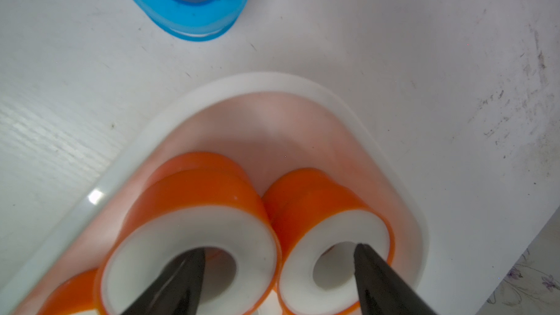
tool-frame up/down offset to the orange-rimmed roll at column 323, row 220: Up by 1.0 centimeters
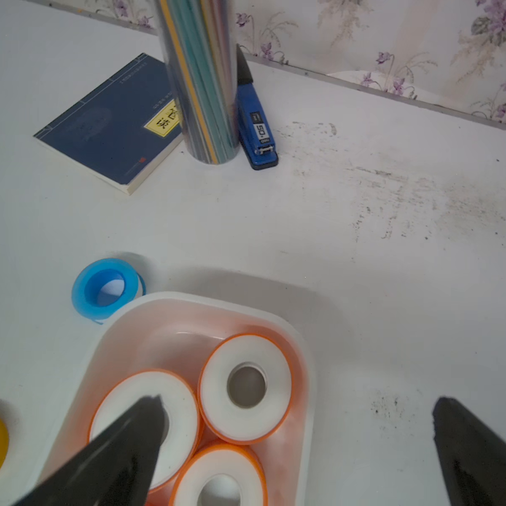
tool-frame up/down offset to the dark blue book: Up by 5.7 centimeters
